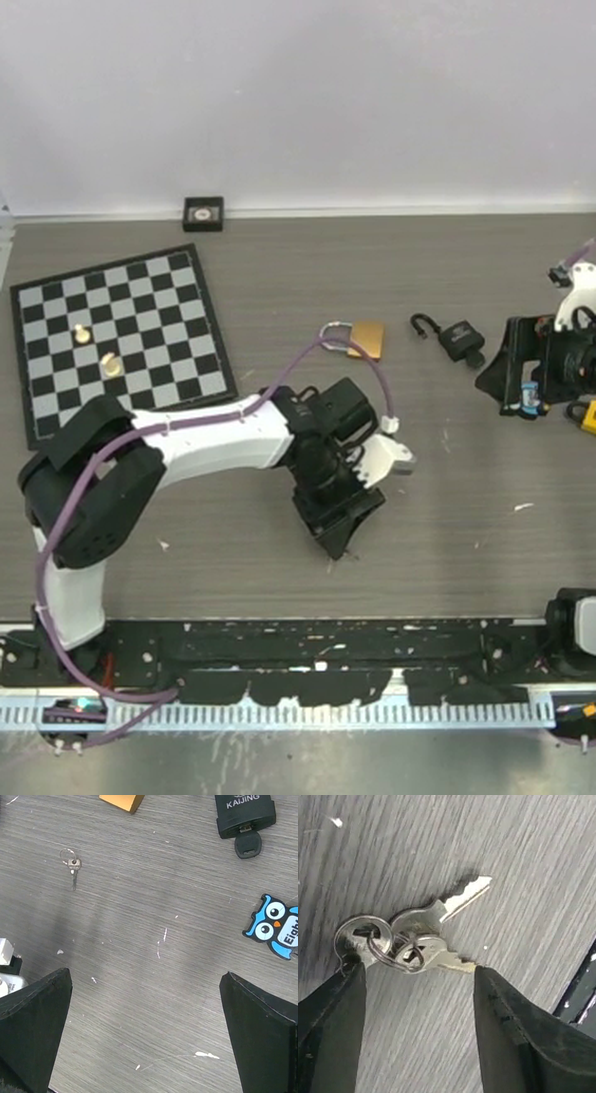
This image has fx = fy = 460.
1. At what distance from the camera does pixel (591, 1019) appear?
241 millimetres
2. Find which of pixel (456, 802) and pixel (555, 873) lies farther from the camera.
pixel (555, 873)
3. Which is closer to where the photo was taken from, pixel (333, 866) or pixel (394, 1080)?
pixel (333, 866)
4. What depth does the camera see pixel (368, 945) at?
150 millimetres
